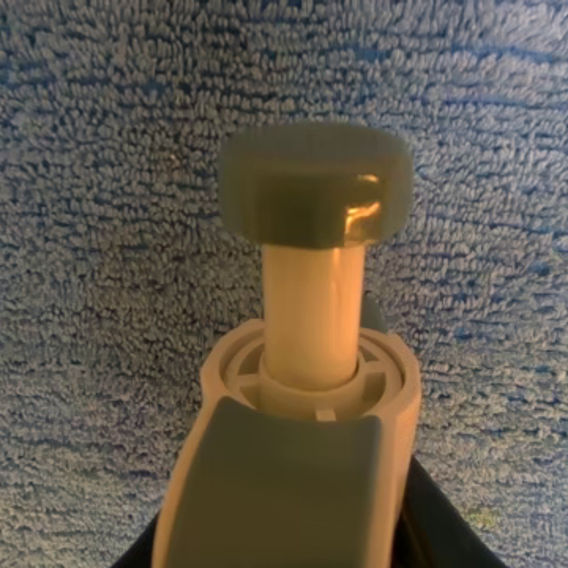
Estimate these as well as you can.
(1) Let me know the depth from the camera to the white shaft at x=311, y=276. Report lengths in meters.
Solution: 0.07 meters
